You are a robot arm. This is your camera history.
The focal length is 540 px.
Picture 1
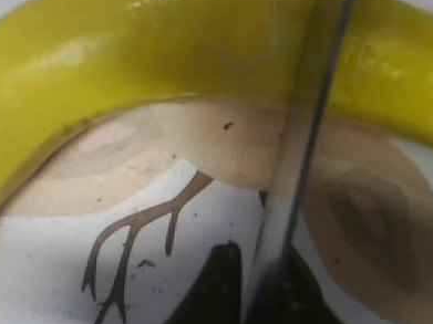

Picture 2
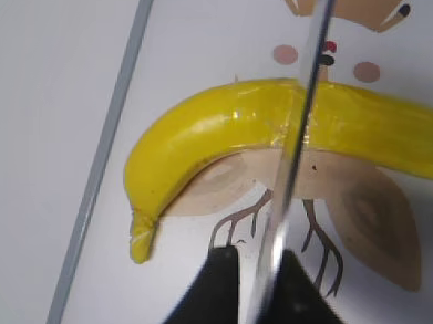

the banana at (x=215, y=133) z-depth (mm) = 256
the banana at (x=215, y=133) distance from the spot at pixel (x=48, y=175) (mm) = 115
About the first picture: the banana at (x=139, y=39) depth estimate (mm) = 115
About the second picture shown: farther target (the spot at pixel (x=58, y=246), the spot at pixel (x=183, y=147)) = spot at pixel (x=58, y=246)
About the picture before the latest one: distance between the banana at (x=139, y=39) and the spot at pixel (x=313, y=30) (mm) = 37
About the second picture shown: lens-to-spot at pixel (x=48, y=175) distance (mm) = 316
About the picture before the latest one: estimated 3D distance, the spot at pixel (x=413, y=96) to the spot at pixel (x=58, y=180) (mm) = 94
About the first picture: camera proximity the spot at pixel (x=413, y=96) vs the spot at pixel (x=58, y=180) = spot at pixel (x=413, y=96)
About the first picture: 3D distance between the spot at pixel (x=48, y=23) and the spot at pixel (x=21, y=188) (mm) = 54
